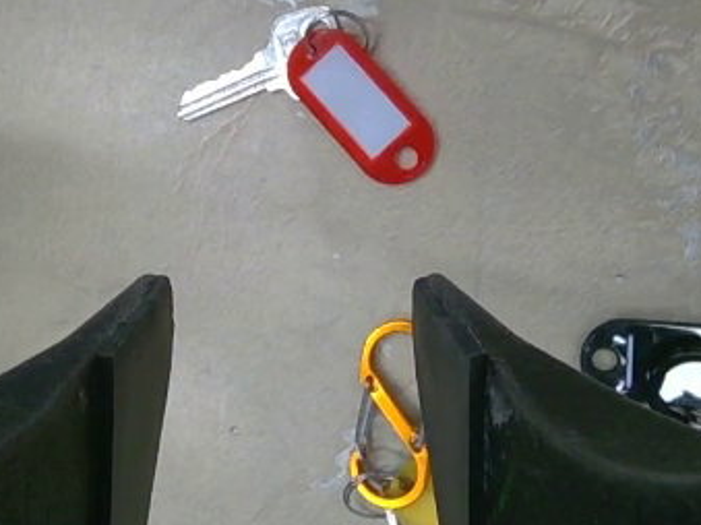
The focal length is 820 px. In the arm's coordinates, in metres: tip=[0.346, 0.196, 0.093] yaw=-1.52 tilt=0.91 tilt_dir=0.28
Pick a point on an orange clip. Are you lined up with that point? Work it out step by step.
Orange clip: pixel (379, 395)
Where the gripper would land, going straight down: (376, 258)
Error right in the image ~ 0.002 m
Error up in the image ~ -0.038 m
Image right, in the arm's axes = (cos(yaw), sin(yaw)) = (cos(-1.52), sin(-1.52)) = (0.051, -0.999)
Image up, in the arm's axes = (-sin(yaw), cos(yaw)) = (0.999, 0.051)
Move = error right * image right + error up * image up = 0.002 * (0.051, -0.999) + (-0.038) * (0.999, 0.051) = (-0.038, -0.004) m
New position = tip + move = (0.346, 0.196) + (-0.038, -0.004) = (0.308, 0.192) m
Length of the move = sqrt((-0.038)**2 + (-0.004)**2) = 0.038 m
Lined up (within 0.02 m)? 0.038 >= 0.02, so no
